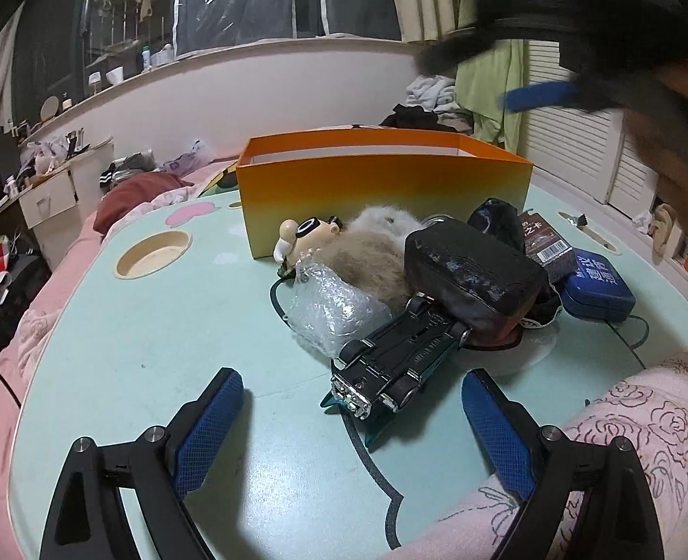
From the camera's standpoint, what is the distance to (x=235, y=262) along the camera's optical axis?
197 mm

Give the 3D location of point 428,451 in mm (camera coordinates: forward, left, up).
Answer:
(92, -31, -64)

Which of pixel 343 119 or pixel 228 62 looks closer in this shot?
pixel 228 62

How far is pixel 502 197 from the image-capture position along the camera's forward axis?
0.194 metres

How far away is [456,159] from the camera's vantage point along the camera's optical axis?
16.9cm

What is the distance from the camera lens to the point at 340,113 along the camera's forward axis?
4.195ft

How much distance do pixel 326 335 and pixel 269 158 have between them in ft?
0.712

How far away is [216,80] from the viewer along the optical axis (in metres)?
1.035

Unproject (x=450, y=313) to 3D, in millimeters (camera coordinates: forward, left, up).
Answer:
(115, -44, -14)

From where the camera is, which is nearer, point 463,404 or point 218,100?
point 463,404

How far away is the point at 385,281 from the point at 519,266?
0.199 ft

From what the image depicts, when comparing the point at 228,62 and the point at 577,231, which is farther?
the point at 228,62

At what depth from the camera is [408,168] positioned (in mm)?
170

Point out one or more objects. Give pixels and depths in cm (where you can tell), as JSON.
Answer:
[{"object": "blue tin", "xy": [598, 287], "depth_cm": 13.5}, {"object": "clear bag", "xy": [333, 306]}, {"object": "toy car", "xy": [400, 359], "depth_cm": 9.9}, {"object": "orange box", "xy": [380, 197], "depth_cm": 17.9}, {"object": "black pouch", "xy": [475, 270], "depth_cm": 10.2}, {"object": "green table", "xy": [129, 334], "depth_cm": 13.8}]

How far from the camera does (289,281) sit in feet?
0.581

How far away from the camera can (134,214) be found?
49.9 cm

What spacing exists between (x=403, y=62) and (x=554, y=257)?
1509 millimetres

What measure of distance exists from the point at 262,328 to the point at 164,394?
6.1cm
